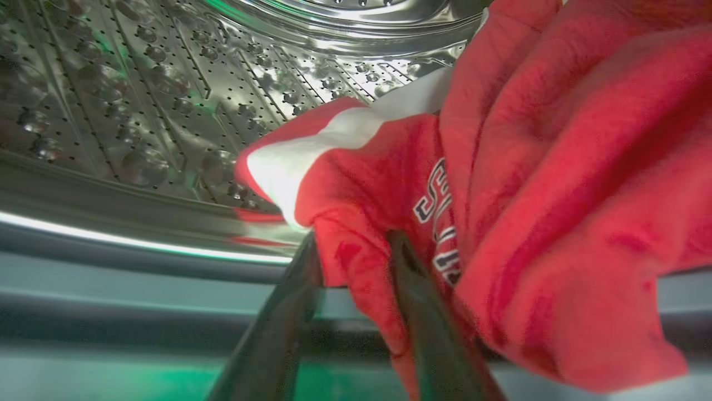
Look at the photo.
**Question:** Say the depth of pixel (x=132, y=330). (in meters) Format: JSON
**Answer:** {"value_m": 0.088}

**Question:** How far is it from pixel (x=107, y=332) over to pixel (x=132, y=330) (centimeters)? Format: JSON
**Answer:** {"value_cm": 0.7}

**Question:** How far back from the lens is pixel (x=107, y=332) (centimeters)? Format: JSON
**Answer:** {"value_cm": 8.5}

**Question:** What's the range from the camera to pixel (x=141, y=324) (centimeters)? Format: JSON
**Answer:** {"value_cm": 9.0}

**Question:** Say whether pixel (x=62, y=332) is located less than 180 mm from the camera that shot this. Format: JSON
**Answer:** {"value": true}

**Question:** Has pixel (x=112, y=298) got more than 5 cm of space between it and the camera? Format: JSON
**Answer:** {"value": true}

